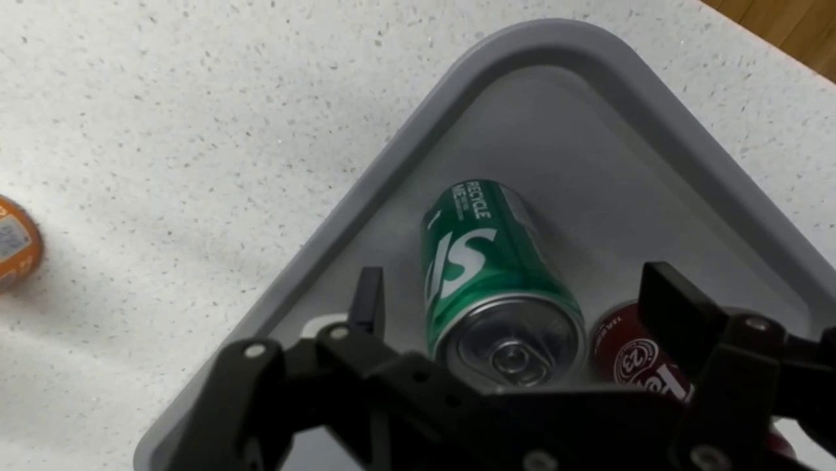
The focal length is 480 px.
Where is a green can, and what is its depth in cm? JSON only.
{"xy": [506, 337], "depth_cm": 16.4}
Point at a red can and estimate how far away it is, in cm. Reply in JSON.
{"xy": [631, 362], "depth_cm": 25.1}
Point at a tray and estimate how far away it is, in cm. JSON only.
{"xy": [550, 116], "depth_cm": 23.3}
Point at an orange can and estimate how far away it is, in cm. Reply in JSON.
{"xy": [21, 243], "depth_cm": 24.8}
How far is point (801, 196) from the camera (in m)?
0.256
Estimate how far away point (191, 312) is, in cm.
28.6
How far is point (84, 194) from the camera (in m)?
0.252
